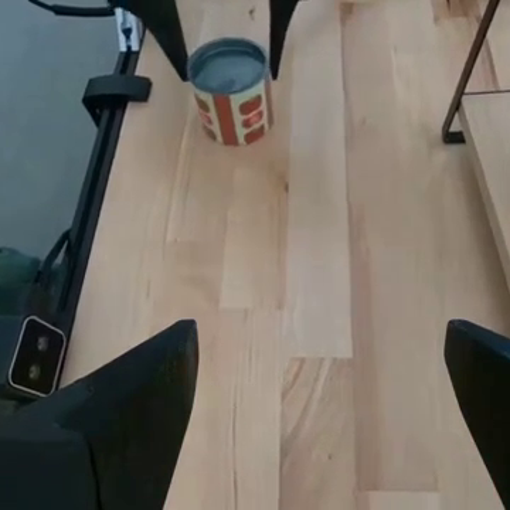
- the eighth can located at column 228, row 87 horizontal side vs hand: left
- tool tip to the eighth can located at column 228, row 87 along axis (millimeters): 276
